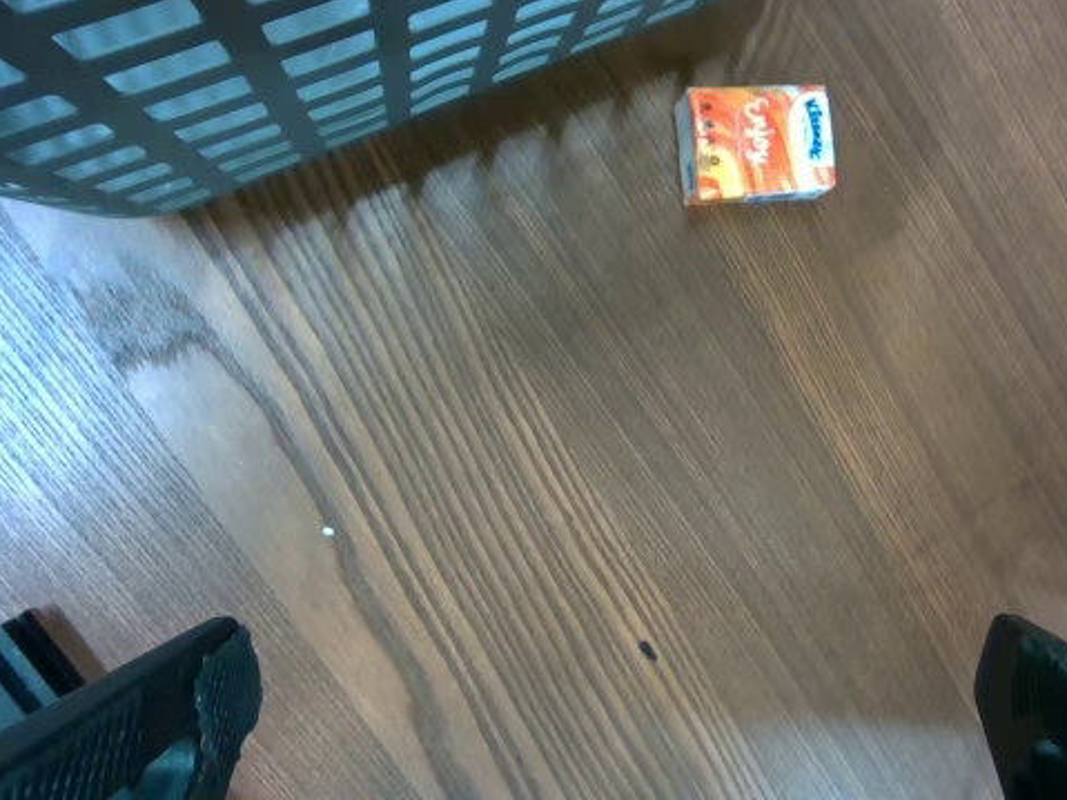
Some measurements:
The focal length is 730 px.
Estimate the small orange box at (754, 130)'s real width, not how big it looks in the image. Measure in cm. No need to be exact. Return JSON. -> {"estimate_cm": 5}
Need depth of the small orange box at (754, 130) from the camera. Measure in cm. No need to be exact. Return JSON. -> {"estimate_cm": 35}
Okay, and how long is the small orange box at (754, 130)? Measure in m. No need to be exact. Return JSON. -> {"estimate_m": 0.08}
